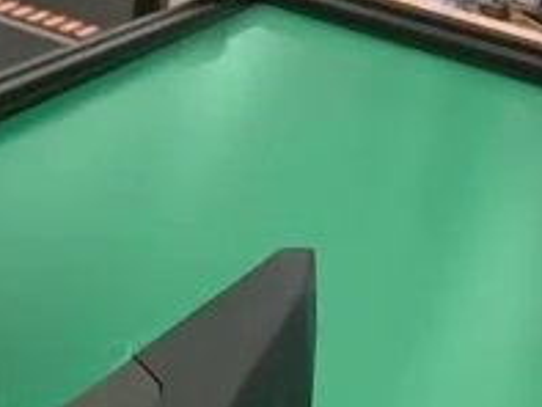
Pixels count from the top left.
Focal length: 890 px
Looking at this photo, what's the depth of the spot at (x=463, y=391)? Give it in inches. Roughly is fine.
~14 in
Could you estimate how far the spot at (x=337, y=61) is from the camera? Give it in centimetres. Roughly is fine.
~68 cm
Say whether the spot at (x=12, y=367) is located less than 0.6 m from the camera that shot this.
yes
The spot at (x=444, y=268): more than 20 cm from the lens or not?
yes
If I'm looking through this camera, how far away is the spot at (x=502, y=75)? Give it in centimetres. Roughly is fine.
~72 cm
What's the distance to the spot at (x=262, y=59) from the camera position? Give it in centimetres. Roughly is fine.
~66 cm
